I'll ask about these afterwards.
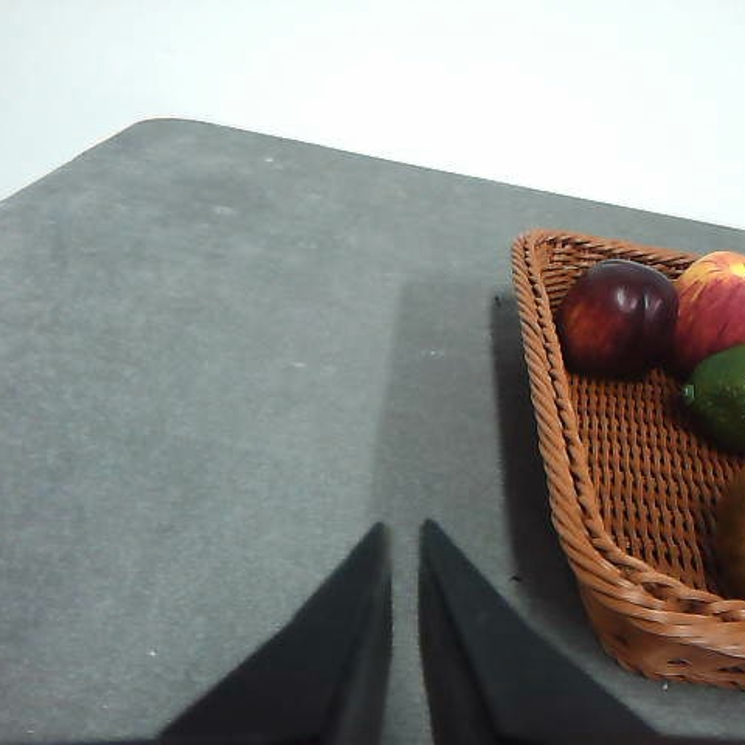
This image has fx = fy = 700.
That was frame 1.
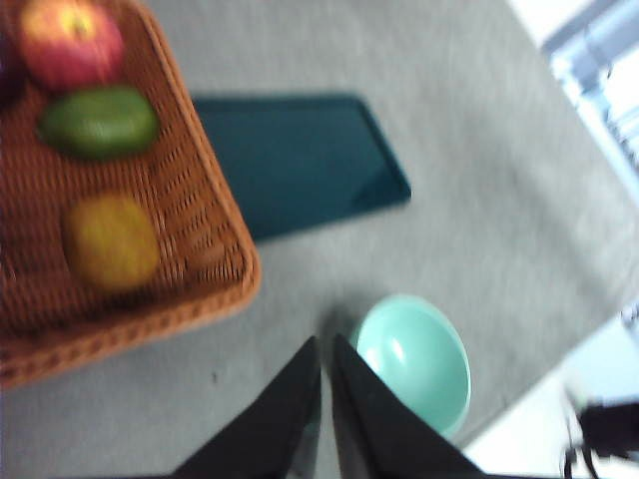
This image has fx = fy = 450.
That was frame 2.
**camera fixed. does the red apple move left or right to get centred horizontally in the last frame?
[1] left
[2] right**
[2]

